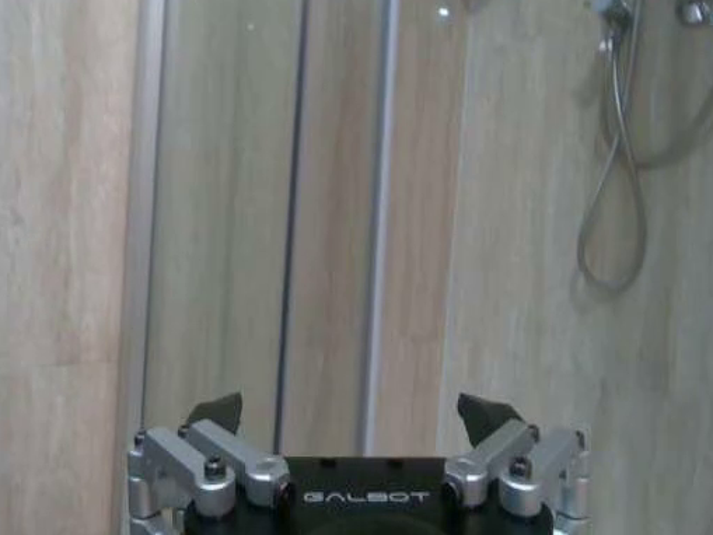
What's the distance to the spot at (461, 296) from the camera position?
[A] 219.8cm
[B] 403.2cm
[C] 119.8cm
[C] 119.8cm
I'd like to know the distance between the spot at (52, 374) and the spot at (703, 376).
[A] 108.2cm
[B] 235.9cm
[A] 108.2cm
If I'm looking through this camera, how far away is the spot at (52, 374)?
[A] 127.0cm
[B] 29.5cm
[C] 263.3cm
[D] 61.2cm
[D] 61.2cm
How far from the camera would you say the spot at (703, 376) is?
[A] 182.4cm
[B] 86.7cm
[B] 86.7cm
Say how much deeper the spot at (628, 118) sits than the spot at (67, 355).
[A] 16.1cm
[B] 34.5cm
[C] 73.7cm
[B] 34.5cm
